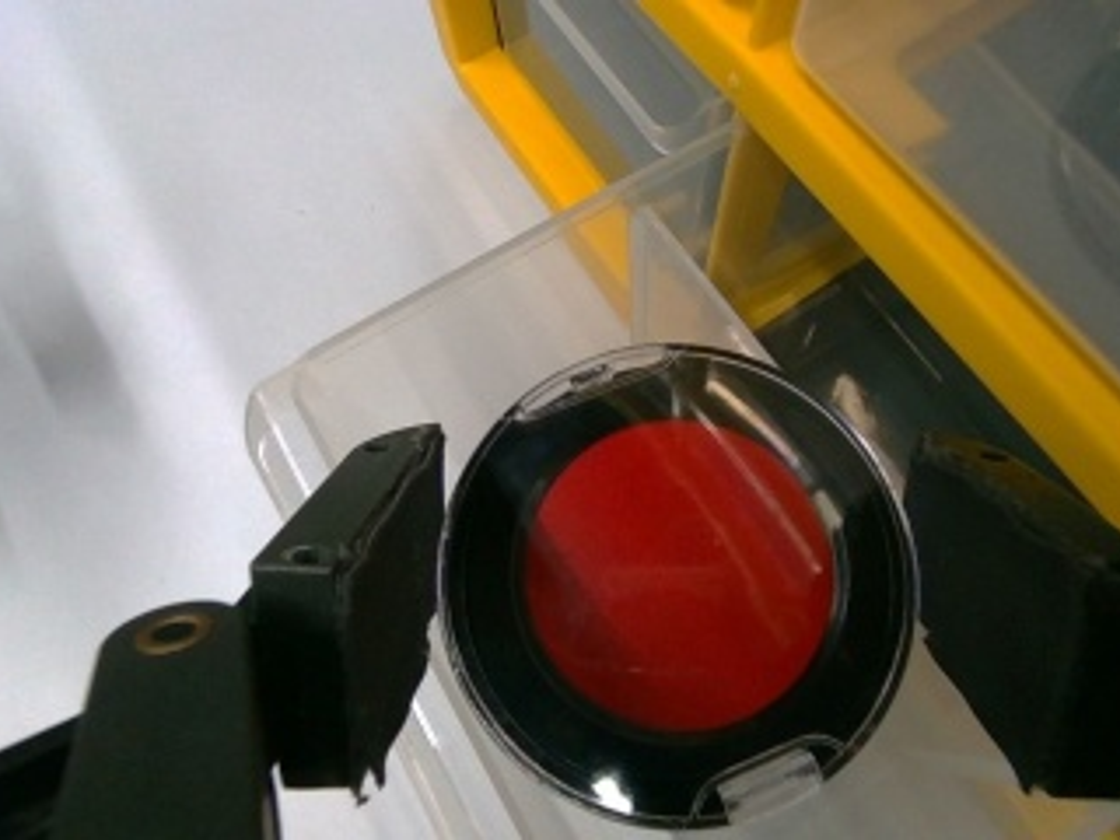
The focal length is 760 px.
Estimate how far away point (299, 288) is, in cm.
24.7
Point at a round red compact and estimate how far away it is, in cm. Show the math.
Pixel: (677, 575)
Edges: (464, 678), (888, 487)
Apparent span = sqrt((888 - 464)^2 + (678 - 487)^2) = 465 px
Physical span ≈ 5.1 cm
Depth = focal length * physical span / apparent span = 760 * 5.1 / 465 = 8.3 cm
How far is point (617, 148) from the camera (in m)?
0.215
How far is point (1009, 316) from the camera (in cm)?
10.9
